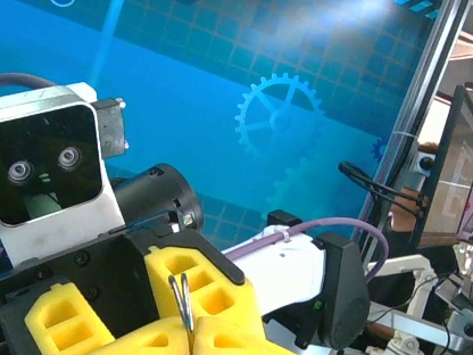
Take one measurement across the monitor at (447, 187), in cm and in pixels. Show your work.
True size: about 22.1 cm
Opposite edges: (430, 246), (472, 104)
Size in the image = sqrt((472 - 430)^2 + (246 - 104)^2) = 148 px
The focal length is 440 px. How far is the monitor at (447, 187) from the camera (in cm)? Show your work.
Distance from the camera = focal length * true size / size in the image = 440 * 22.1 / 148 = 65.7 cm
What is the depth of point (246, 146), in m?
0.733
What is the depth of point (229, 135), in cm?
72.5
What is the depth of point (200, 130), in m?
0.716
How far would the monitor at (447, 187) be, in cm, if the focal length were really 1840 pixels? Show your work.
Distance from the camera = focal length * true size / size in the image = 1840 * 22.1 / 148 = 274.8 cm
